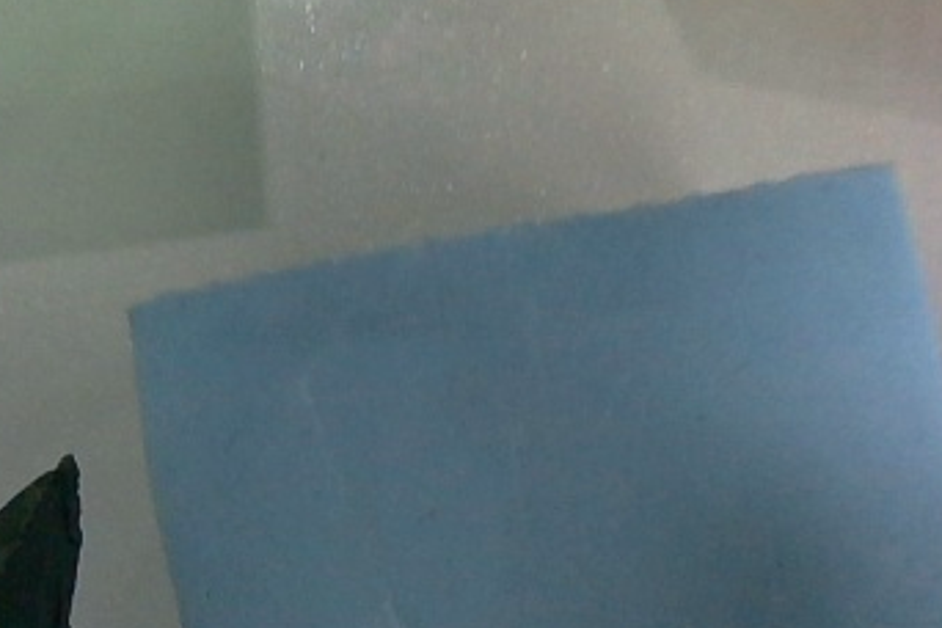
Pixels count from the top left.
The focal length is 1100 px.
Centering the tool tip on the block at (x=574, y=527) calls for a sideways translation of 6 mm to the right.
